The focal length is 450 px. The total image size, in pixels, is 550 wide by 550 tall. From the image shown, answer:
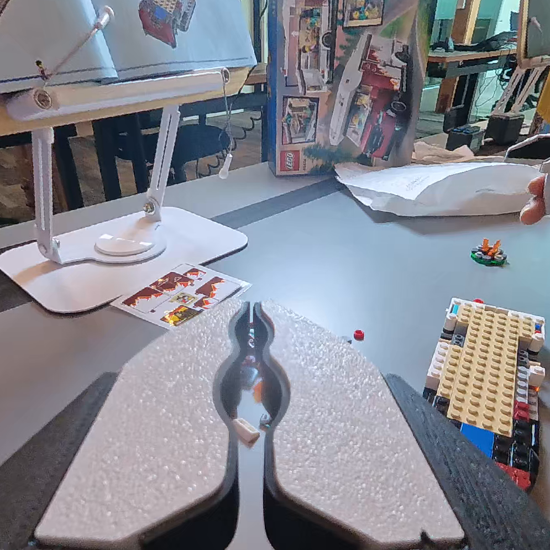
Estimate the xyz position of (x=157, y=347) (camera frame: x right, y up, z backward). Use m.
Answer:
(-0.028, -0.018, -0.101)

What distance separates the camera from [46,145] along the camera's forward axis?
1.175 ft

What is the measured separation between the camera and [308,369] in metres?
0.096

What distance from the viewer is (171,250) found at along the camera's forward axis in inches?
18.60

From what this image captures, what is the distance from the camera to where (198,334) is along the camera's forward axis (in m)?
0.106

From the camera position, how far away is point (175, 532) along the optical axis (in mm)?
60

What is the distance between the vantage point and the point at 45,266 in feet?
1.414

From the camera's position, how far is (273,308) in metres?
0.120

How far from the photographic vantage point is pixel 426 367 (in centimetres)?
31.2

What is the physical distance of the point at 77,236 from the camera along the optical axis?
0.496 metres

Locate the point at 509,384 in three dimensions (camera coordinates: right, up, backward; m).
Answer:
(0.139, -0.068, -0.266)
